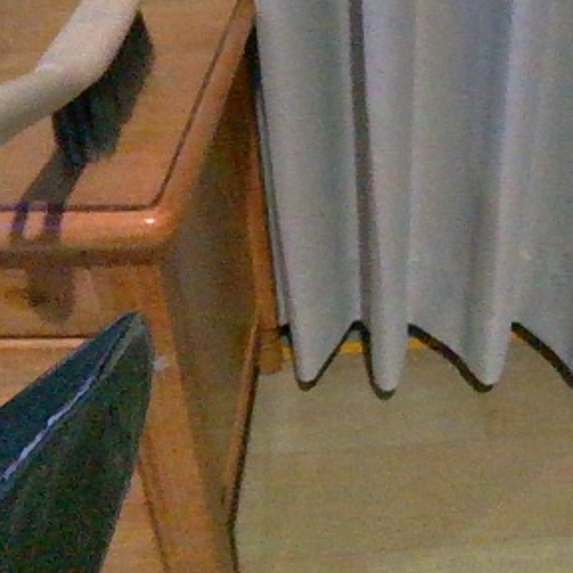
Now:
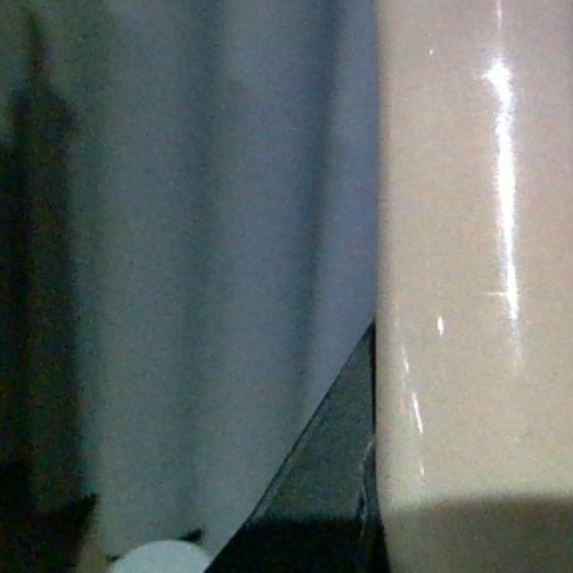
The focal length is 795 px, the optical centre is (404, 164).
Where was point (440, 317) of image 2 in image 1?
out of view
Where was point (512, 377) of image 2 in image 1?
out of view
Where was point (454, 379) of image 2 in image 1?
out of view
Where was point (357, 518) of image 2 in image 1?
on the gripper
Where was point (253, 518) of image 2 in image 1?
on the gripper
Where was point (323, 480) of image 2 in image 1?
on the gripper
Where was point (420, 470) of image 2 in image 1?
out of view
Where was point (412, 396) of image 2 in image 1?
moved
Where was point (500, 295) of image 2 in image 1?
out of view
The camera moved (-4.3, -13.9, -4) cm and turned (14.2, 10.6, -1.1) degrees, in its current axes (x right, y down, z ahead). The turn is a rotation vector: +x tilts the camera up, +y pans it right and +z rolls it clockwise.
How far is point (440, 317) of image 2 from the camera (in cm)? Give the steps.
In image 1: out of view, so can't triangulate
Depth by eye: about 7.4 cm
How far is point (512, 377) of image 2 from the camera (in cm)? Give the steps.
In image 1: out of view, so can't triangulate
Depth by eye: about 7.1 cm
